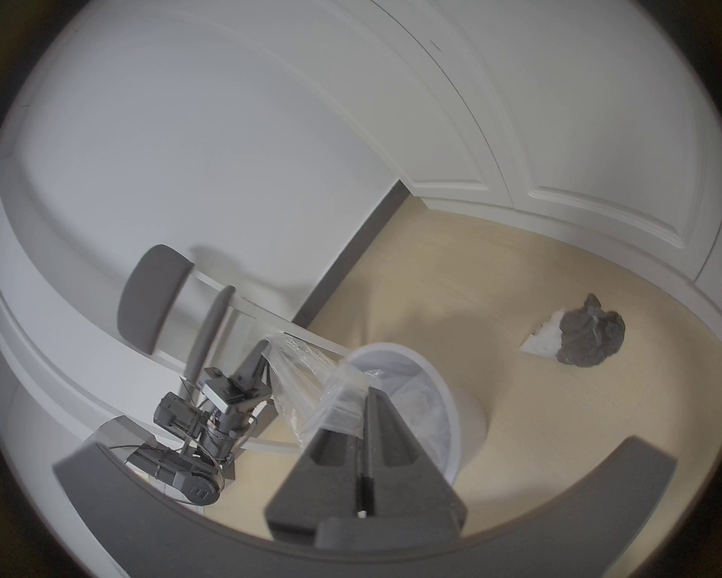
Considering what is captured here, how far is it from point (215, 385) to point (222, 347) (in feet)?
0.681

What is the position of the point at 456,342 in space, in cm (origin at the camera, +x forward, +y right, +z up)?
(41.2, 22.1, -12.1)

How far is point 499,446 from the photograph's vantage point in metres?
0.240

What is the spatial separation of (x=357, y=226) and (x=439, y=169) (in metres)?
0.483

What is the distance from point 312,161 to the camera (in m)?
0.668

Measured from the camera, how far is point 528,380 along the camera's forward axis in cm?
26.3

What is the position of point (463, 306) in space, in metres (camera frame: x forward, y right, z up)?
(0.439, 0.252, -0.041)

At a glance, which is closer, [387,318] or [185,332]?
[387,318]

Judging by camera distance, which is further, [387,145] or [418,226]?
[418,226]

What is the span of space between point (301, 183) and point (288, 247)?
0.887ft

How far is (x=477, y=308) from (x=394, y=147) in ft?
1.578

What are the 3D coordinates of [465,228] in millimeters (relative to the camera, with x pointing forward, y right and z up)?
(538, 324, 189)

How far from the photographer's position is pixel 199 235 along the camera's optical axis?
2.044ft

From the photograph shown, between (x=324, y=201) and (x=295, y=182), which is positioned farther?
(x=324, y=201)

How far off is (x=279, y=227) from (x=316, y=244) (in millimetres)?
171

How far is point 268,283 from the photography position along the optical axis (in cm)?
82.0

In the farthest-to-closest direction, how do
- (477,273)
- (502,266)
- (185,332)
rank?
(185,332)
(477,273)
(502,266)

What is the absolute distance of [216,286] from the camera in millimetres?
624

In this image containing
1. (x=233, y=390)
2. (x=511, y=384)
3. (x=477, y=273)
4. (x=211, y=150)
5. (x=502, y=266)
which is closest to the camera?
(x=233, y=390)

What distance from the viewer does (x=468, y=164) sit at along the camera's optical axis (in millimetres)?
338

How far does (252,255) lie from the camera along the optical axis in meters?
0.743

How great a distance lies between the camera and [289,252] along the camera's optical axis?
0.798 meters

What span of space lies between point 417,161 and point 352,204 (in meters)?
0.396
